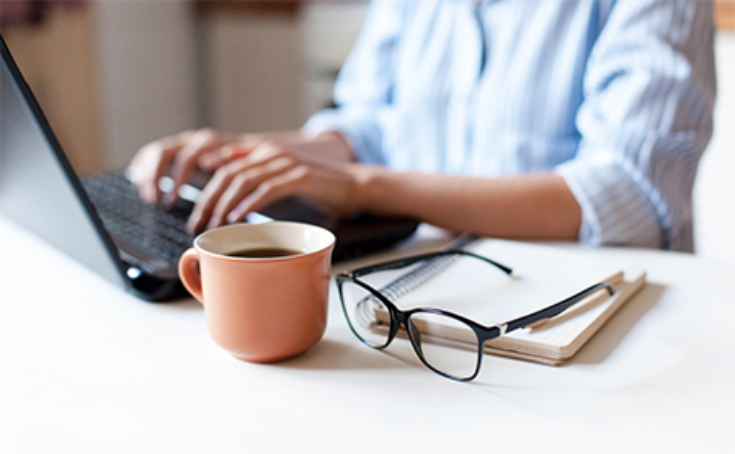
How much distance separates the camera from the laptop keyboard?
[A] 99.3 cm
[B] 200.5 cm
[A] 99.3 cm
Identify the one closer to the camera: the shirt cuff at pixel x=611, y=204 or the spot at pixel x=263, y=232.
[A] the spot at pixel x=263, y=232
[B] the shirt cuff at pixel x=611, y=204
[A] the spot at pixel x=263, y=232
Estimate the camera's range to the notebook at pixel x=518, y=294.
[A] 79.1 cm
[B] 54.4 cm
[A] 79.1 cm
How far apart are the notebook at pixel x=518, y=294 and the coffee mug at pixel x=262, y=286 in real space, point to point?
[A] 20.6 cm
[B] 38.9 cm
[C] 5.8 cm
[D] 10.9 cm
[A] 20.6 cm
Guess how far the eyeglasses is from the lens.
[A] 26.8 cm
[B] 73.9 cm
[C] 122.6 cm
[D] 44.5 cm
[B] 73.9 cm
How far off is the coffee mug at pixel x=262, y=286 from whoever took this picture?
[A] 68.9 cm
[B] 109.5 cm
[A] 68.9 cm
